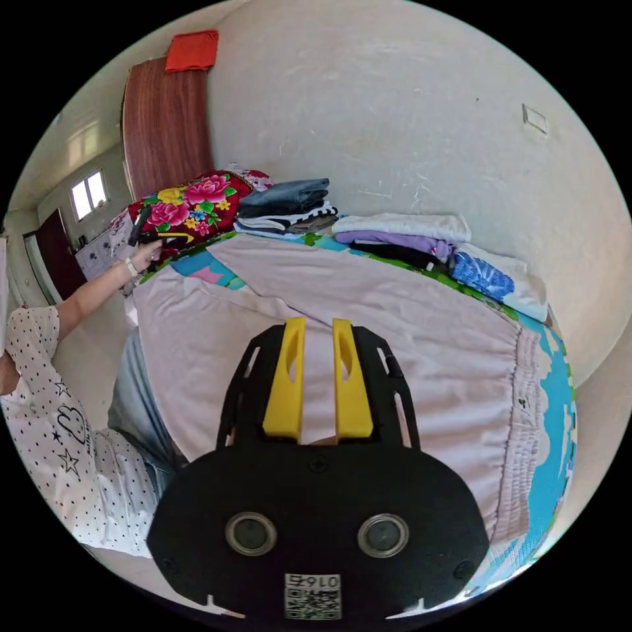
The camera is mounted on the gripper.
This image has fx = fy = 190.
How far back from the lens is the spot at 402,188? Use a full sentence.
Relative to the camera, the spot at 402,188 sits at a depth of 24.9 in.
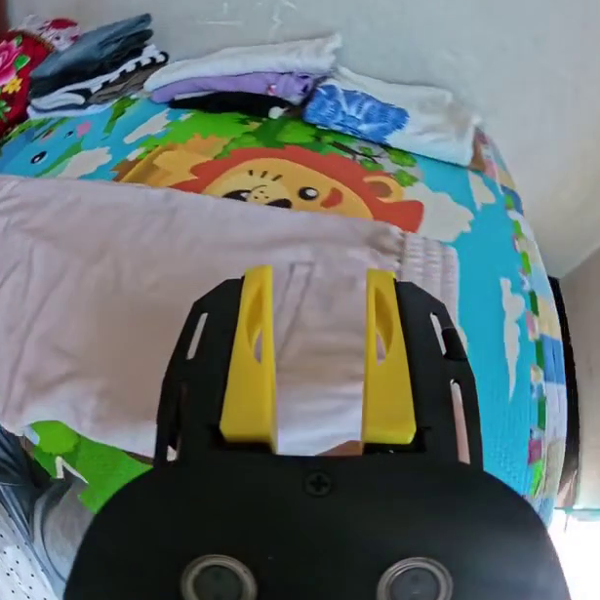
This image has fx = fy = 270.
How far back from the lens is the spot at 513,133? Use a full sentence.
Relative to the camera, the spot at 513,133 sits at a depth of 23.5 in.
